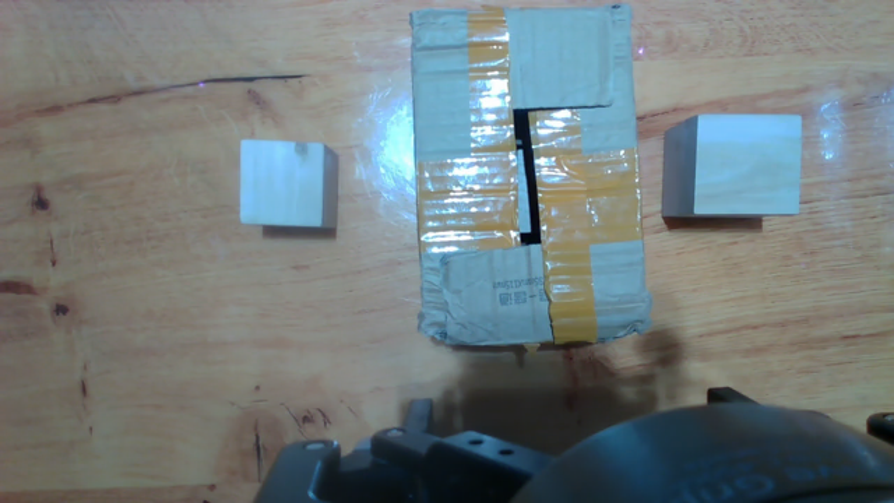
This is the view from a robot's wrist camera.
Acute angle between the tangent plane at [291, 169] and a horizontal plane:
2 deg
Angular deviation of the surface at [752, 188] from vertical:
86 deg
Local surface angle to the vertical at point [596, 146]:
89 deg
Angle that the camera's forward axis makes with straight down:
2 deg
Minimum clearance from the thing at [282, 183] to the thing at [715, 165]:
21.0 cm
